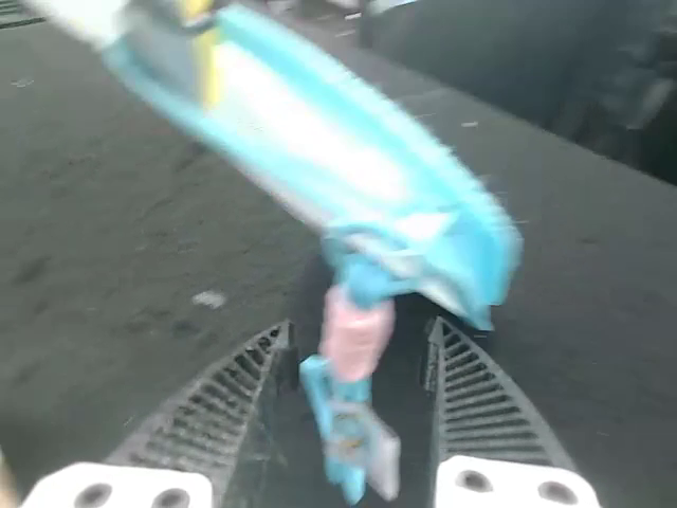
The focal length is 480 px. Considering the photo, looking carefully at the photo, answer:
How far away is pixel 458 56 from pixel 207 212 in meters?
0.474

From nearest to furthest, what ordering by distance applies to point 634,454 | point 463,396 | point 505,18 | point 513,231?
point 463,396
point 634,454
point 513,231
point 505,18

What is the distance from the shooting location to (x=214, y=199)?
32.8 centimetres

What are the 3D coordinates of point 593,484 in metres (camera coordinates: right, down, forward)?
(0.113, 0.106, 0.219)

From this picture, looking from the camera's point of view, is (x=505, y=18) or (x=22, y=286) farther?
(x=505, y=18)

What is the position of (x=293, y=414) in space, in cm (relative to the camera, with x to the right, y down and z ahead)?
(-2.6, 7.6, 22.8)

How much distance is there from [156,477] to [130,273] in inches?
8.97

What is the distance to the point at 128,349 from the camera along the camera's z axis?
0.247 metres

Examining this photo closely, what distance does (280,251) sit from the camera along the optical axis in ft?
0.987

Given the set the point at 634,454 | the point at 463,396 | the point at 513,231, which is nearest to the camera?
the point at 463,396

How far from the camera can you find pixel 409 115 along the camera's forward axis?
42.0cm

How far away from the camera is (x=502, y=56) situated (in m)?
0.622

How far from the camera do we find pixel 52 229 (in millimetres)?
300

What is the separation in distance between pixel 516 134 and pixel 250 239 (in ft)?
0.821

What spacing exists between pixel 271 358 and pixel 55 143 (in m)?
0.333

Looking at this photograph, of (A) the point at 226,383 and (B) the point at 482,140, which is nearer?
(A) the point at 226,383

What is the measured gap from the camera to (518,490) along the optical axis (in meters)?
0.077

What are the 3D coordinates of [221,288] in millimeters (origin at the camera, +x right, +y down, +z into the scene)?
(-73, 20, 278)

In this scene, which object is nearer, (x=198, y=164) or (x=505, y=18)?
(x=198, y=164)

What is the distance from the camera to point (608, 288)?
0.298 m

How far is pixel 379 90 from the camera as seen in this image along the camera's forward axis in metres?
0.447

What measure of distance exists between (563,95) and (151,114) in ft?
1.658

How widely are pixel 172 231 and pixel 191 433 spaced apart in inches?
9.30
